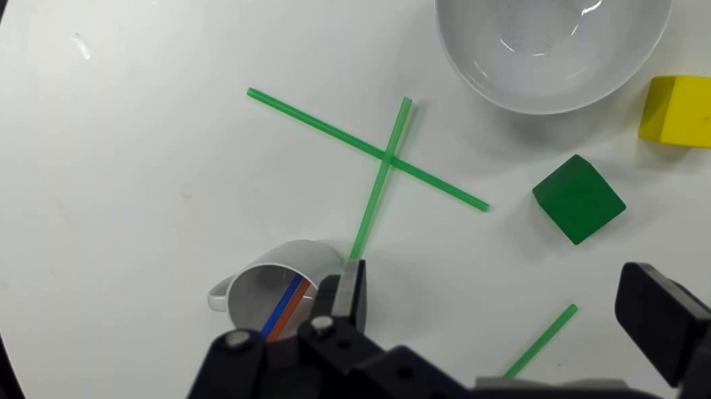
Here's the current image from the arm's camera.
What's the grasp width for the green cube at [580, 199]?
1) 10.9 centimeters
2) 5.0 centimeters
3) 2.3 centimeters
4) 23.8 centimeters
2
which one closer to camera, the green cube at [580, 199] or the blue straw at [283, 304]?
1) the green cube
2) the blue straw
1
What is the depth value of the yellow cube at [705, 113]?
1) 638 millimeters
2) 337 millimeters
2
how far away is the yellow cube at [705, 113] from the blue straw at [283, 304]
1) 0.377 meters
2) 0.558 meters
1
